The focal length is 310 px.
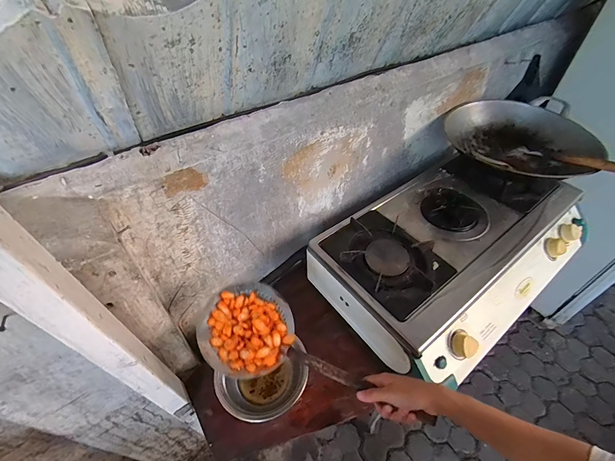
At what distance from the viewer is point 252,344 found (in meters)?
0.546

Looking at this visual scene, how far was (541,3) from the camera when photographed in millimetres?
1119

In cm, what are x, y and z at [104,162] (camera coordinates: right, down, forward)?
(-31.7, -10.7, 47.9)

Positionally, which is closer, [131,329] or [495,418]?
[495,418]

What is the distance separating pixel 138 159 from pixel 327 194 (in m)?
0.459

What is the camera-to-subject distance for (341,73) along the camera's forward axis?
753 millimetres

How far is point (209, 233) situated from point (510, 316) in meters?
0.709

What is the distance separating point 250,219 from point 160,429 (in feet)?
2.075

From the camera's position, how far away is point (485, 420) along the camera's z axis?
38.7cm

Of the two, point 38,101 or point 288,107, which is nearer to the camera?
point 38,101

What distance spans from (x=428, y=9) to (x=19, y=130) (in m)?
0.838

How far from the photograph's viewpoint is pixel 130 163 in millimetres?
488

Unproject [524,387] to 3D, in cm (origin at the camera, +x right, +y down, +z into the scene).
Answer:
(96.3, 69.6, 136.0)

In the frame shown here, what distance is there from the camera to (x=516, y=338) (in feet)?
4.981

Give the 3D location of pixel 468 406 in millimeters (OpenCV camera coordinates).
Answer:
(209, 229, 398)

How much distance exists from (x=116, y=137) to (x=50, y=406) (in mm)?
466

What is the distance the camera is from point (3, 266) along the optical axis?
0.862 ft

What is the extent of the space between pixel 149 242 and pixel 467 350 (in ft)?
2.154

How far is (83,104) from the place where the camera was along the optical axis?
1.460ft

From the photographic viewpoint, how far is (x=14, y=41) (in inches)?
12.99

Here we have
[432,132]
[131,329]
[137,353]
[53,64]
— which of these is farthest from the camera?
[432,132]

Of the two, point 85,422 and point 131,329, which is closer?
point 131,329

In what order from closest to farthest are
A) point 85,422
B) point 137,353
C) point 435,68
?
1. point 137,353
2. point 85,422
3. point 435,68
